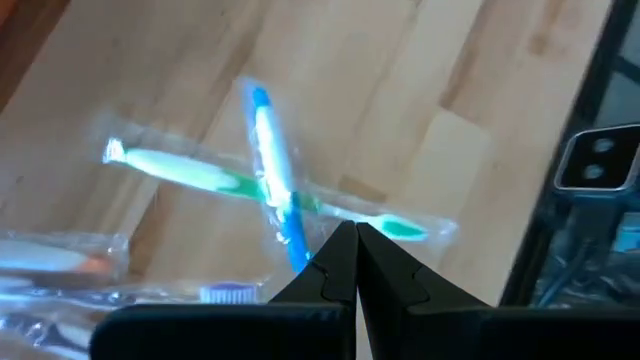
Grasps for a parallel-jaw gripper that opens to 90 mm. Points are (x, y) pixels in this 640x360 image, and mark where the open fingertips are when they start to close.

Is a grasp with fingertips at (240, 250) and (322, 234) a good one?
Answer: No

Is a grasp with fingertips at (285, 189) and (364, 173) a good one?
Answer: No

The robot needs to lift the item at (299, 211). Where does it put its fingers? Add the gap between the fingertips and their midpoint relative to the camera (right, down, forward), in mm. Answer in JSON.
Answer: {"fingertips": [[234, 171], [317, 159]], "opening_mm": 49, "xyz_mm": [-26, -10, 191]}

